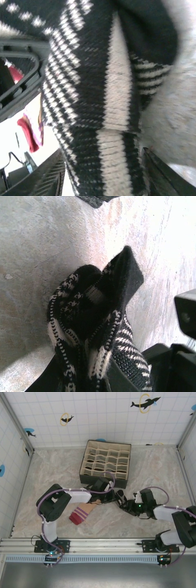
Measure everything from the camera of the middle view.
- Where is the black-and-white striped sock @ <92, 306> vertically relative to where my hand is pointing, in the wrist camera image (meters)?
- up 0.025 metres
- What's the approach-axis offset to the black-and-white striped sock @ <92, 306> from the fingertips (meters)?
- 0.008 metres
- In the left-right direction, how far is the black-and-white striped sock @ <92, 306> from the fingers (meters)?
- right 0.006 metres
